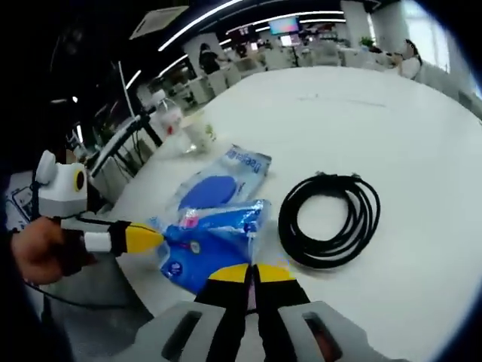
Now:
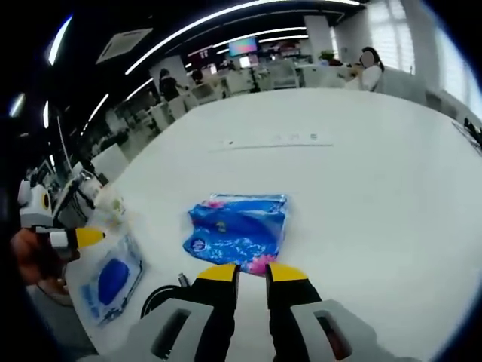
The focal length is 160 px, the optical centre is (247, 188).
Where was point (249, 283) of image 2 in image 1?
[378, 177]
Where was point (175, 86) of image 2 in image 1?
[216, 60]
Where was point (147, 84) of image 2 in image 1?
[180, 61]
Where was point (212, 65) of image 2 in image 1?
[252, 43]
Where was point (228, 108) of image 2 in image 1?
[293, 75]
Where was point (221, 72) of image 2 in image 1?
[261, 49]
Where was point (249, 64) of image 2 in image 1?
[291, 43]
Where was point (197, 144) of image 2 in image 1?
[280, 95]
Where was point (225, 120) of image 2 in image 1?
[297, 82]
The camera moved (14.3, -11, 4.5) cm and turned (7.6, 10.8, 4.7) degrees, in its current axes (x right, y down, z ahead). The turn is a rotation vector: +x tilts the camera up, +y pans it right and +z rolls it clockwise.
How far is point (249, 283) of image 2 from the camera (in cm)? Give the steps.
Match in image 1: (378, 177)
Lens distortion: too large to triangulate
Estimated depth ≈ 15.5 cm
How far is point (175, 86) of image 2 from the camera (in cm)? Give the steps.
Match in image 1: (216, 60)
Lens distortion: too large to triangulate
Estimated depth ≈ 251.2 cm
